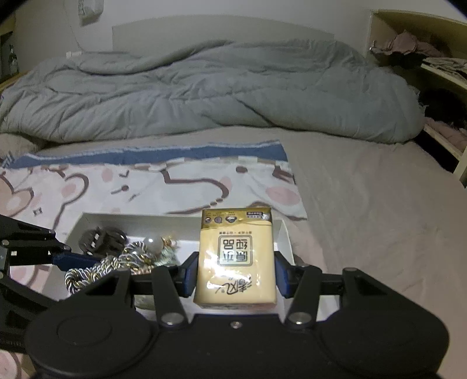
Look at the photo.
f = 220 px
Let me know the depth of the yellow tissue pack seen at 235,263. That's 11.9 centimeters.
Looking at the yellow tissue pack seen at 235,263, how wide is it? That'd be about 4.3 centimeters.
